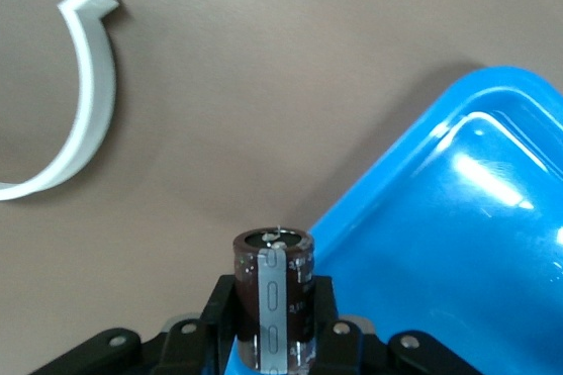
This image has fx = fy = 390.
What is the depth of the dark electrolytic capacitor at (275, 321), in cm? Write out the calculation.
Actual size ≈ 5.2 cm
Edges: (272, 227), (278, 373)
Size in the image = sqrt((278 - 272)^2 + (373 - 227)^2) = 146 px
Depth = focal length * actual size / size in the image = 390 * 5.2 / 146 = 13.9 cm
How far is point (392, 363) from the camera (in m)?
0.108
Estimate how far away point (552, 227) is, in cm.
24.1
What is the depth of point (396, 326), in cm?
26.0
